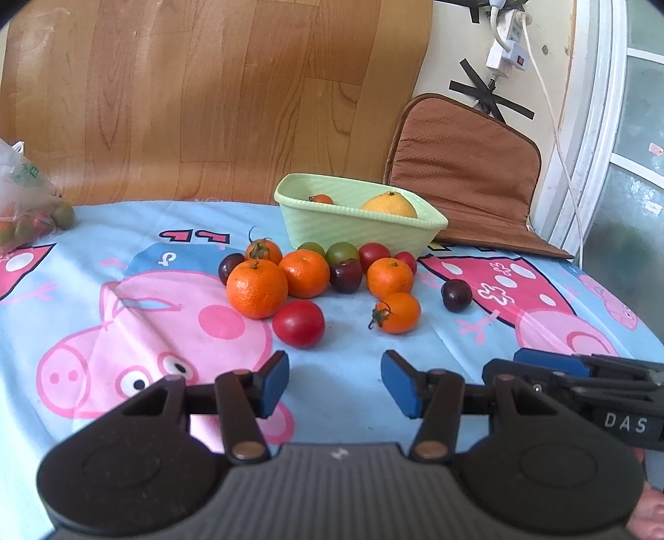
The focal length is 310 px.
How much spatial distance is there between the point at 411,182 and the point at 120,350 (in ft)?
1.641

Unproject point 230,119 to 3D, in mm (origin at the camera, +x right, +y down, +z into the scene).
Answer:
(-164, -251, 400)

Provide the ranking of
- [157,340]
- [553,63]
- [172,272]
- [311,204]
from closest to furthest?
1. [157,340]
2. [172,272]
3. [311,204]
4. [553,63]

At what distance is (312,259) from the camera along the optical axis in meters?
0.230

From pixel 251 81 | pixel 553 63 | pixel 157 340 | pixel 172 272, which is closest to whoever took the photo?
pixel 157 340

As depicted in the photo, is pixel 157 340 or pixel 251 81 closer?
pixel 157 340

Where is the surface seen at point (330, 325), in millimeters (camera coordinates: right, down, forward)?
(-6, 27, 214)

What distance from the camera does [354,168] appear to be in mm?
504

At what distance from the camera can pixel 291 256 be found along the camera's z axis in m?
0.230

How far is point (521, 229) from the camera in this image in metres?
0.580

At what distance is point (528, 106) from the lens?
0.497 m

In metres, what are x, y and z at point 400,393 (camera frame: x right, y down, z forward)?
(0.024, 0.043, 0.117)

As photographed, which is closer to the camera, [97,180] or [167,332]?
[167,332]

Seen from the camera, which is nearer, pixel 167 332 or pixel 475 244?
pixel 167 332

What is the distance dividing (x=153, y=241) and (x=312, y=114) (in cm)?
30.8

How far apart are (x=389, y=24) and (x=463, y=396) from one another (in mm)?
507

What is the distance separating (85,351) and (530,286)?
44.4cm

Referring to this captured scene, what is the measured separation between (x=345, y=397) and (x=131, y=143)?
19.13 inches

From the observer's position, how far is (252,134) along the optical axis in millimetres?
425

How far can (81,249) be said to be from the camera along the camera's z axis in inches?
9.14

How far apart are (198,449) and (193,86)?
0.480 meters

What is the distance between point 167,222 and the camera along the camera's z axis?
12.66 inches

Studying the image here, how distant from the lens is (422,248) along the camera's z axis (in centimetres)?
30.8
